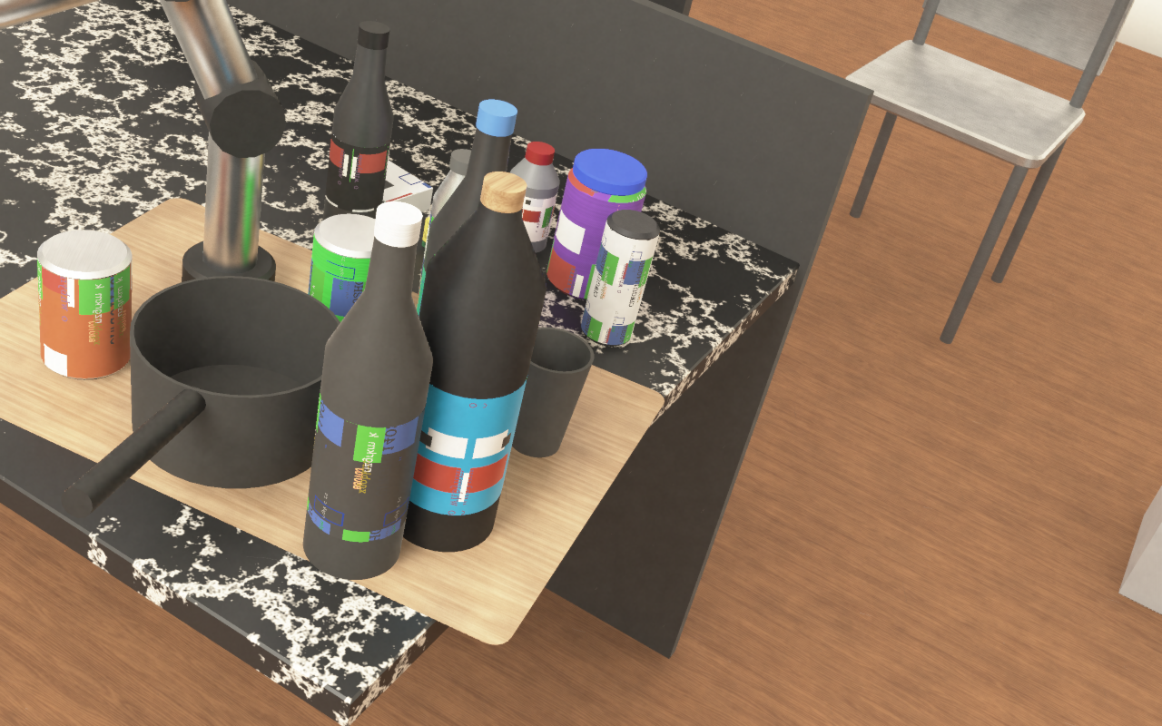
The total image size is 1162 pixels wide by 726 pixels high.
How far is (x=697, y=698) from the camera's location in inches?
74.74

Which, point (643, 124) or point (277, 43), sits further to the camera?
point (277, 43)

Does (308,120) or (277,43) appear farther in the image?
(277,43)

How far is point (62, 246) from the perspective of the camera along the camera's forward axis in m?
1.092

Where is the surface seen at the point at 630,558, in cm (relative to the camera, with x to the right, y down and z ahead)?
(7.1, 28.2, 190.3)

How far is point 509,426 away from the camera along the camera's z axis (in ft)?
3.288

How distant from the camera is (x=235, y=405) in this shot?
100.8 cm

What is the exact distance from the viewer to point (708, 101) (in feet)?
5.041

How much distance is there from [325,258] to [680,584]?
885mm

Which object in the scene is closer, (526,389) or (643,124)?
(526,389)

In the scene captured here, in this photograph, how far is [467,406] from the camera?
966mm

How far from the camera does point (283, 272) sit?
1326mm

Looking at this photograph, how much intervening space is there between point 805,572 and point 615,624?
0.375m

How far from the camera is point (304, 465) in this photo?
1.088 m

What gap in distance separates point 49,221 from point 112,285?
281 millimetres

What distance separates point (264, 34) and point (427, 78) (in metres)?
0.245

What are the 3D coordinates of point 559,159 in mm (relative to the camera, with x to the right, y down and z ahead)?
(-27, -257, 1661)

